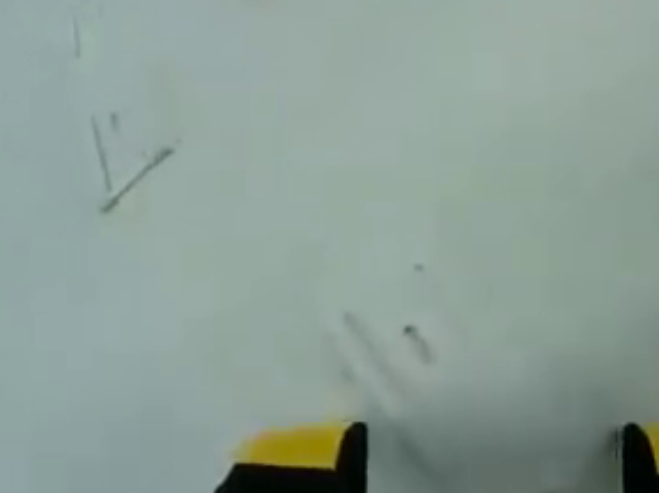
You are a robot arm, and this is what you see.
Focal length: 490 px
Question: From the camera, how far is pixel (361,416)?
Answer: 13.4cm

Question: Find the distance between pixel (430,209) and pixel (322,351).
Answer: 5.1cm

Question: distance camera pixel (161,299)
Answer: 15.5cm

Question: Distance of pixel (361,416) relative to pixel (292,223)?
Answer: 5.9cm

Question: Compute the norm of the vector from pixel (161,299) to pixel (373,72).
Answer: 9.9cm

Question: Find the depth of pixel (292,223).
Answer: 14.6cm

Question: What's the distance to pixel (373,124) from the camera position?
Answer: 14.5cm

